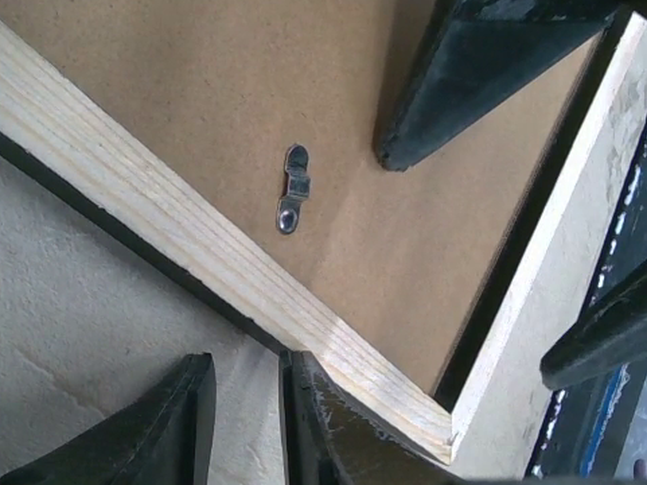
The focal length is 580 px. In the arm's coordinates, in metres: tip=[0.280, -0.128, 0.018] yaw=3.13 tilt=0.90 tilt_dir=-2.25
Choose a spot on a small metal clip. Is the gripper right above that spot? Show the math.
Small metal clip: at (293, 190)
Going straight down, the gripper lands at: (224, 354)
Gap right in the picture ~ 0.014 m
Gap up in the picture ~ 0.044 m
Picture right, in the arm's axes = (cos(yaw), sin(yaw)) = (cos(3.13), sin(3.13)) = (-1.000, 0.012)
Picture up, in the arm's axes = (-sin(yaw), cos(yaw)) = (-0.012, -1.000)
Move = gap right * picture right + gap up * picture up = 0.014 * (-1.000, 0.012) + 0.044 * (-0.012, -1.000) = (-0.015, -0.044) m
Goal = tip + move = (0.280, -0.128) + (-0.015, -0.044) = (0.265, -0.172) m
Length of the move = sqrt((-0.015)**2 + (-0.044)**2) = 0.046 m
Lined up (within 0.02 m)? 0.046 >= 0.02, so no
